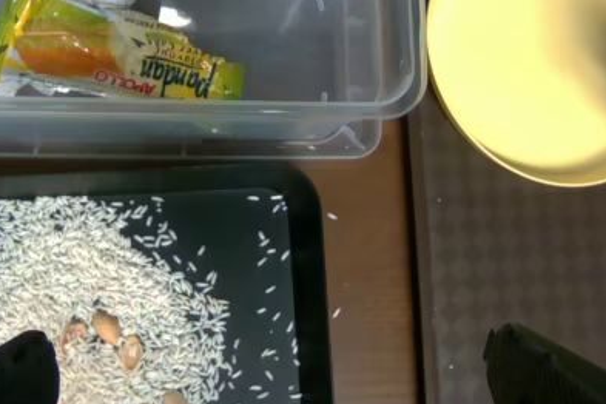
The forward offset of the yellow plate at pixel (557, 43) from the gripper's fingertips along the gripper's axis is 28.1 centimeters.
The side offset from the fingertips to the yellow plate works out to 20.1 centimeters right.
